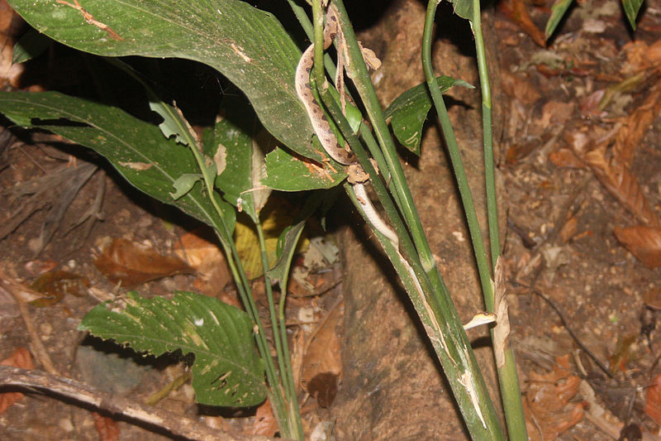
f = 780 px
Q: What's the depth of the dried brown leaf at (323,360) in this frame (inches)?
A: The camera is 39.1 inches from the dried brown leaf at (323,360).
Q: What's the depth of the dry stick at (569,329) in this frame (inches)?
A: The camera is 41.0 inches from the dry stick at (569,329).
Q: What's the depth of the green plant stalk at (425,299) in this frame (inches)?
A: The camera is 27.9 inches from the green plant stalk at (425,299).
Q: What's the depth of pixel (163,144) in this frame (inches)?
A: The camera is 34.4 inches from pixel (163,144).
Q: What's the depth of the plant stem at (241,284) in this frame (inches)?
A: The camera is 37.2 inches from the plant stem at (241,284).
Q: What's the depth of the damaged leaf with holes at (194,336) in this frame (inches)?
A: The camera is 33.6 inches from the damaged leaf with holes at (194,336).
